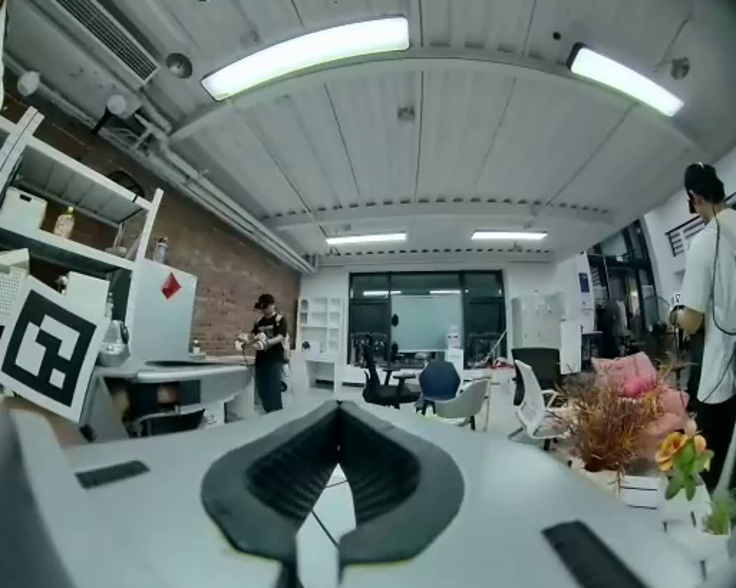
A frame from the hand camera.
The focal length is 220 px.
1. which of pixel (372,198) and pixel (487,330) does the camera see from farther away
pixel (487,330)
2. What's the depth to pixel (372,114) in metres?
1.53
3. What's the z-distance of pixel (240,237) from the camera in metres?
2.75
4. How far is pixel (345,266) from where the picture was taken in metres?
4.64
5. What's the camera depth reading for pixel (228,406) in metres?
2.07
